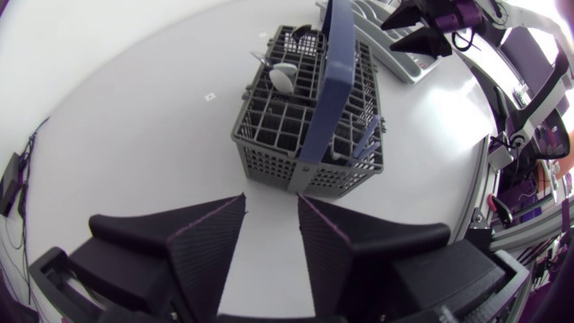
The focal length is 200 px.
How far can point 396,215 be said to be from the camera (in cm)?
27.2

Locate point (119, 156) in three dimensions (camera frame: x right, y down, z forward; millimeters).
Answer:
(-289, 19, 288)

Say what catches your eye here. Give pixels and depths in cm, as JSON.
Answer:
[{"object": "pale spoon", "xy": [282, 76], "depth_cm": 20.2}]

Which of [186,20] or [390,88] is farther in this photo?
[186,20]

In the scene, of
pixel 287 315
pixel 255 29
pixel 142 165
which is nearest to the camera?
pixel 287 315

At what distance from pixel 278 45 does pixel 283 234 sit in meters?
0.25

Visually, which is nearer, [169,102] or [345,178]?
[345,178]

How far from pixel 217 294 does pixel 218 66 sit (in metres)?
0.41

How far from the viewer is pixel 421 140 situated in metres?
0.34

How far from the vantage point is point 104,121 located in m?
0.32

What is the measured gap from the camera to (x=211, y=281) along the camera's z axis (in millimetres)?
65

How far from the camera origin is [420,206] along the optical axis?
0.28 m

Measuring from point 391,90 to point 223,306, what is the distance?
51.5 cm

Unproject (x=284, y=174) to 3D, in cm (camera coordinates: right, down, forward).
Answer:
(0.7, 3.3, 23.9)

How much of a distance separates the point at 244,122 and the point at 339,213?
0.479 feet

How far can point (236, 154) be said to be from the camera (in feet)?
1.00

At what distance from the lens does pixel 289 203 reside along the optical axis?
0.28m

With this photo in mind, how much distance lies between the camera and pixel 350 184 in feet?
0.77
